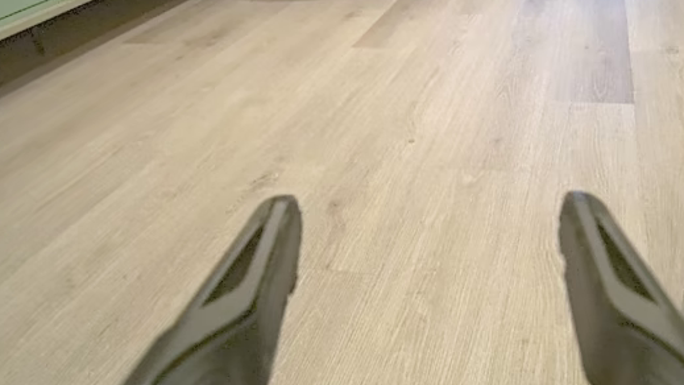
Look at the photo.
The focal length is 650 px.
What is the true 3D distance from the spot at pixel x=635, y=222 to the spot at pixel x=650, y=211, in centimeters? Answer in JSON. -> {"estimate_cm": 4.1}
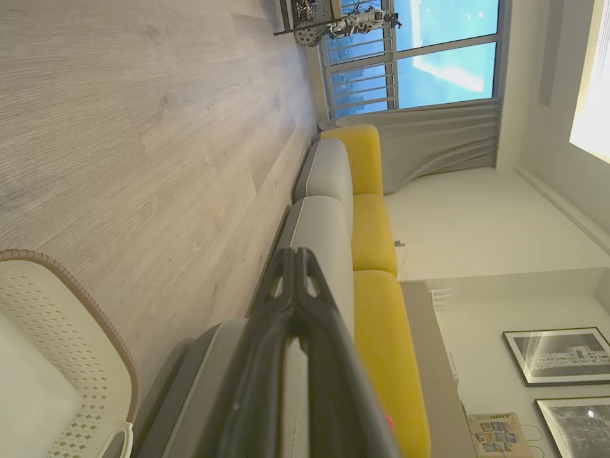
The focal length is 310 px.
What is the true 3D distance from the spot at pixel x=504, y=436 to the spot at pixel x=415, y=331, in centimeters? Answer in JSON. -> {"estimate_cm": 66.6}
